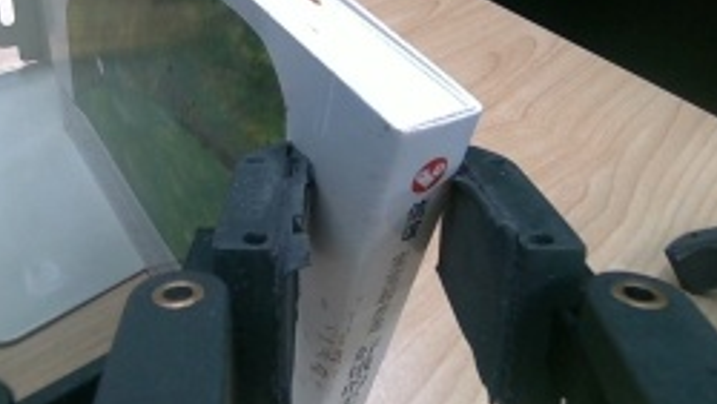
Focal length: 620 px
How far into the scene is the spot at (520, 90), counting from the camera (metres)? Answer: 0.357
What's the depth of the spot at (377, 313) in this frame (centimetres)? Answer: 10.5
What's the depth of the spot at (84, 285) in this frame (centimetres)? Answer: 19.9
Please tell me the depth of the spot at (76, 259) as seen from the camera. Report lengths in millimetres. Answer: 206
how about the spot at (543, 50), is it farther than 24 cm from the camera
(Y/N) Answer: Y
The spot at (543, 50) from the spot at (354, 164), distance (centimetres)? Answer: 34.8
